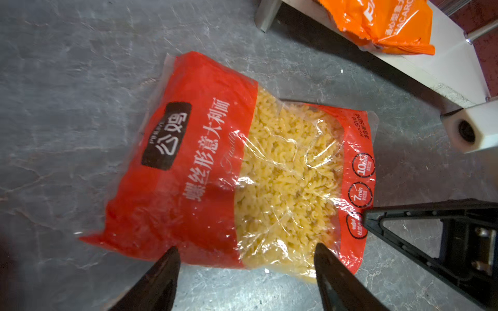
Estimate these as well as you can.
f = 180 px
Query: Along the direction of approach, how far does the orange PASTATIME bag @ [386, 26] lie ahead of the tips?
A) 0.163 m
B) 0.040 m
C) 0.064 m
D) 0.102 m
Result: A
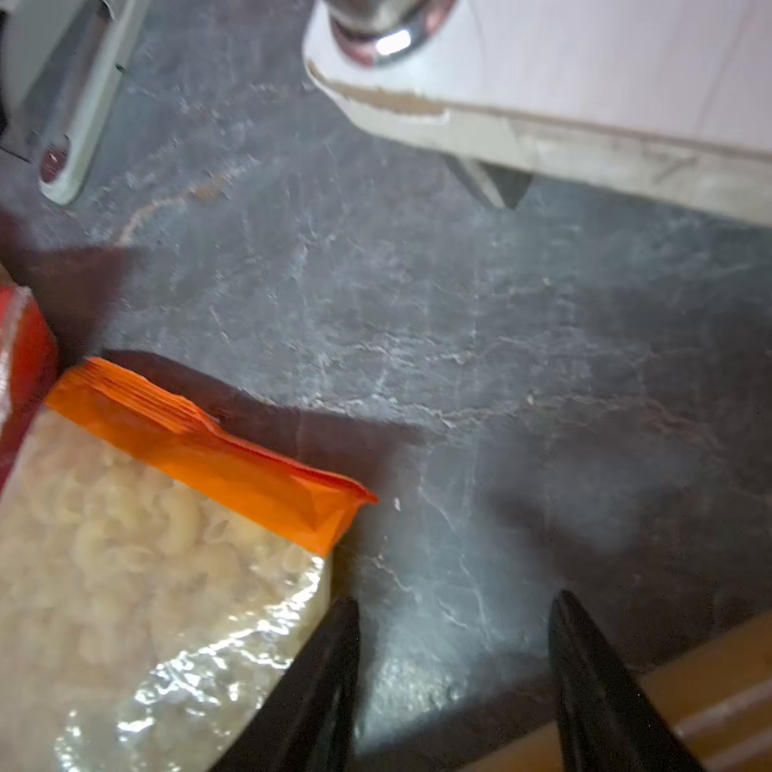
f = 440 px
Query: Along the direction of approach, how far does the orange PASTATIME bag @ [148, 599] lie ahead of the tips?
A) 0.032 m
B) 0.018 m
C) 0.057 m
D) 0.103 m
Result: A
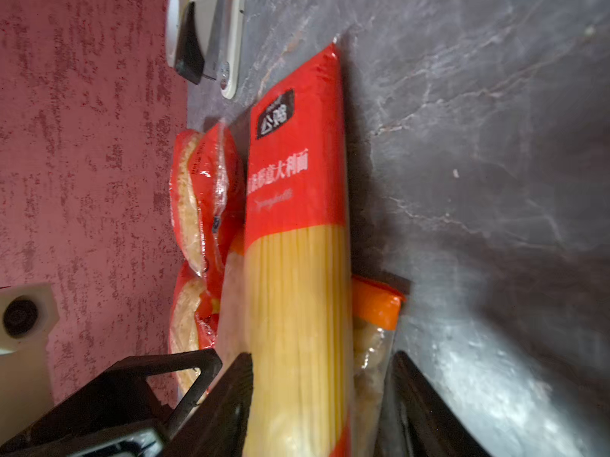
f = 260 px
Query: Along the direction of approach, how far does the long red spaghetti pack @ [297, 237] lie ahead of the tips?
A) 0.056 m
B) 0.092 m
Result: A
